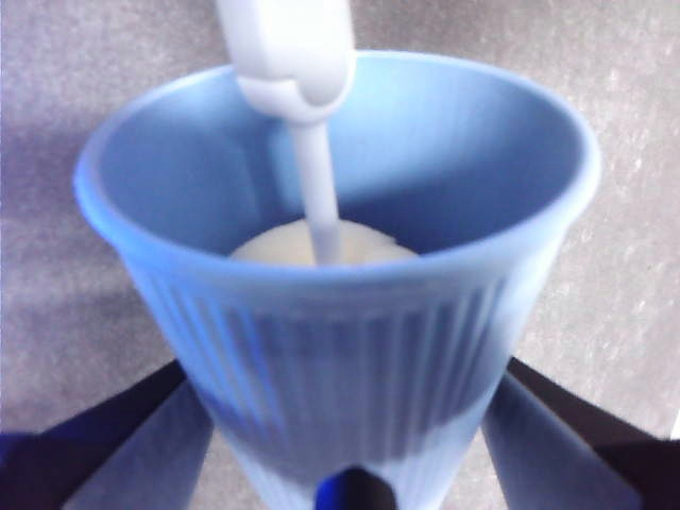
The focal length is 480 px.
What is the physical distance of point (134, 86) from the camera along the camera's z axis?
0.401ft

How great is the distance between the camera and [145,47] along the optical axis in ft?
0.397

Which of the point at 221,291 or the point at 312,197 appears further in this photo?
the point at 312,197

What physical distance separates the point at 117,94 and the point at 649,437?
0.431 ft

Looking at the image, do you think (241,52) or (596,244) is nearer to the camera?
(241,52)

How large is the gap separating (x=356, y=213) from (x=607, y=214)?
0.882ft

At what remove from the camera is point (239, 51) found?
0.319ft

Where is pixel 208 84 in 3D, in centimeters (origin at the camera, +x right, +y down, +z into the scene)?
(-2.9, -3.5, 10.0)

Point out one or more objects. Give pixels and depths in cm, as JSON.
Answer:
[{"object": "thin stem", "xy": [317, 196], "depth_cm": 11.8}, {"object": "dark grey speckled table", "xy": [638, 213], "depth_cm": 36.8}, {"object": "cup", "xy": [340, 340], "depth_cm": 5.7}]

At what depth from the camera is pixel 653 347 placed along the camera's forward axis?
1.670 ft

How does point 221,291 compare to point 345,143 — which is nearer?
point 221,291

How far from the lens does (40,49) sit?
0.108 meters

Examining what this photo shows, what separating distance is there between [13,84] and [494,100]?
104 mm

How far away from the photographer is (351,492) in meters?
0.076

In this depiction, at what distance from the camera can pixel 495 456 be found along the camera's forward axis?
0.186 ft

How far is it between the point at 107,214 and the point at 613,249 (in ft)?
1.230

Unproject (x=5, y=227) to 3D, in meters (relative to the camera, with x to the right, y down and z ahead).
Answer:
(-0.081, -0.006, 0.113)

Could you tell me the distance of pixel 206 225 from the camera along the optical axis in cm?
10.7
